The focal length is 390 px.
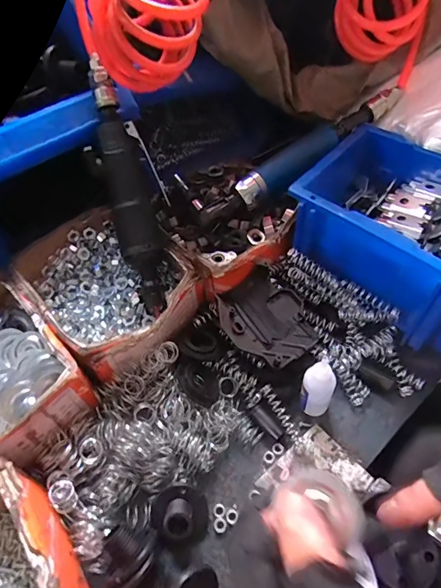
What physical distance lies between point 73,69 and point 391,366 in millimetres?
424

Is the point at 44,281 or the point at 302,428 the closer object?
the point at 302,428

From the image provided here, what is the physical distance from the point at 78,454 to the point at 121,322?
5.03 inches

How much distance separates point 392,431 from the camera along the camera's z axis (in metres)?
0.340

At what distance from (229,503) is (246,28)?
472 mm

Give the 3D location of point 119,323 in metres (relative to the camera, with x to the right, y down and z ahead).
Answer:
(-0.102, 0.029, 0.393)

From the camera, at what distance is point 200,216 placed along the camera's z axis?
411mm

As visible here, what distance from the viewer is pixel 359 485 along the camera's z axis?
31.0 cm

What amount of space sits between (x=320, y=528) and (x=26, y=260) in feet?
1.232

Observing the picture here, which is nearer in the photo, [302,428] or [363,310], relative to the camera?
[302,428]

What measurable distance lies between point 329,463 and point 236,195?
0.266m

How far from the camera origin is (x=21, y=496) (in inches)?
10.43

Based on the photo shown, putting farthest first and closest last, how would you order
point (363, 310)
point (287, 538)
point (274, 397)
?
point (363, 310) → point (274, 397) → point (287, 538)

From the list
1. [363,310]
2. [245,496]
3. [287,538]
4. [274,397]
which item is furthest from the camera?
[363,310]

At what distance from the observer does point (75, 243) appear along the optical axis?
43.2 cm

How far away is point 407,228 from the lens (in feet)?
1.232

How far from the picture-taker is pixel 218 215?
0.406 m

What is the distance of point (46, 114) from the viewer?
37.1 cm

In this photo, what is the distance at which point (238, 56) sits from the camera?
1.444 ft

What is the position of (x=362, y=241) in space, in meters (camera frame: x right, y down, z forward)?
(0.124, -0.046, 0.341)

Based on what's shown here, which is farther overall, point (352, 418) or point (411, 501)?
point (352, 418)

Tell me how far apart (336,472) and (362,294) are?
0.550 ft

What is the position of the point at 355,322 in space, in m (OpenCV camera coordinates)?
(0.136, 0.029, 0.394)
